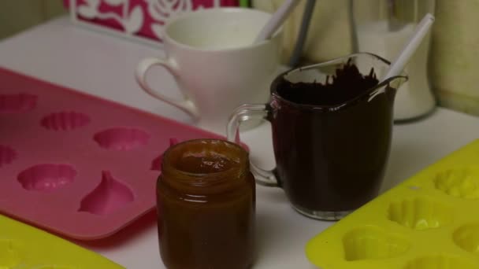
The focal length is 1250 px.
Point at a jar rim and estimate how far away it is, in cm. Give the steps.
Location: (206, 176)
Edges: (161, 164), (248, 161)
Apparent size = √((248 − 161)² + (164 − 161)²) = 87 px
True size ≈ 5.3 cm
Distance = focal length × true size ÷ apparent size = 1250 × 5.3 ÷ 87 = 76.1 cm
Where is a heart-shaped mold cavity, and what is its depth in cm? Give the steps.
Location: (373, 244)
Edges: (343, 244), (410, 245)
Apparent size = √((410 − 343)² + (245 − 244)²) = 67 px
True size ≈ 4.2 cm
Distance = focal length × true size ÷ apparent size = 1250 × 4.2 ÷ 67 = 78.4 cm
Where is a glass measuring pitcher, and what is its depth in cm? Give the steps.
Location: (328, 135)
Edges: (299, 211), (359, 53)
Apparent size = √((359 − 299)² + (211 − 53)²) = 169 px
True size ≈ 10.9 cm
Distance = focal length × true size ÷ apparent size = 1250 × 10.9 ÷ 169 = 80.6 cm
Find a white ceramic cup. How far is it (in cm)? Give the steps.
Location: (216, 63)
Edges: (146, 91), (280, 33)
Apparent size = √((280 − 146)² + (91 − 33)²) = 146 px
True size ≈ 10.9 cm
Distance = focal length × true size ÷ apparent size = 1250 × 10.9 ÷ 146 = 93.3 cm
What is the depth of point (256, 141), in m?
0.93
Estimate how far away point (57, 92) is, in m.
1.00
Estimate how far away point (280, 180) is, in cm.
83.2
